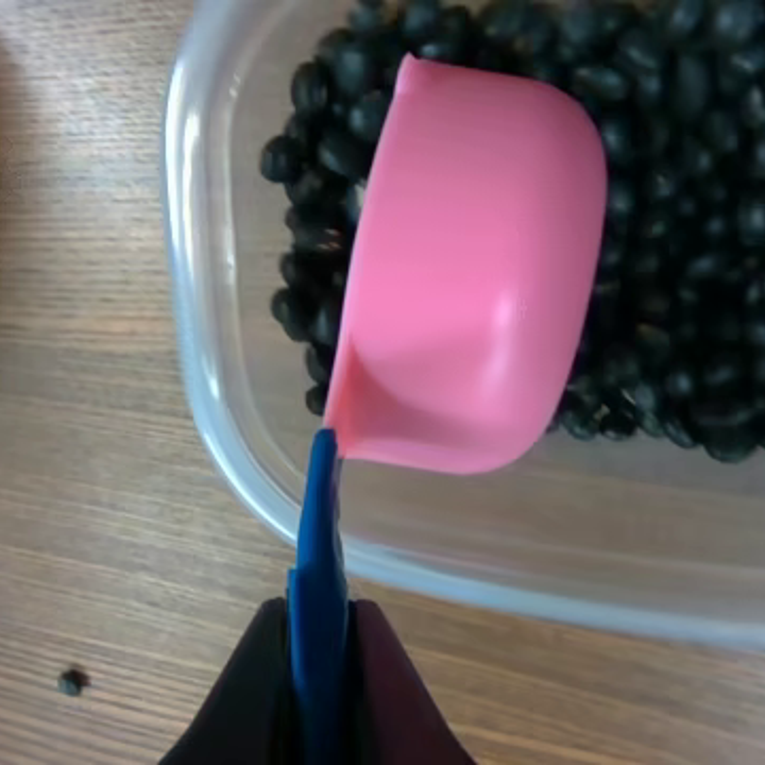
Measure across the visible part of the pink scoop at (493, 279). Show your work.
True size ≈ 4.1 cm
Opposite edges: (353, 252), (587, 298)
Size in the image = √((587 − 353)² + (298 − 252)²) = 238 px
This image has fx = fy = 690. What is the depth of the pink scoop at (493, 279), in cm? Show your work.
Depth = focal length × true size ÷ size in the image = 690 × 4.1 ÷ 238 = 11.9 cm
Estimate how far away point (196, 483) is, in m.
0.228
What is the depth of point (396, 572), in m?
0.128
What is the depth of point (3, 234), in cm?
22.4
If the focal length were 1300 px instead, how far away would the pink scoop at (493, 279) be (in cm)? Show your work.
Depth = focal length × true size ÷ size in the image = 1300 × 4.1 ÷ 238 = 22.4 cm
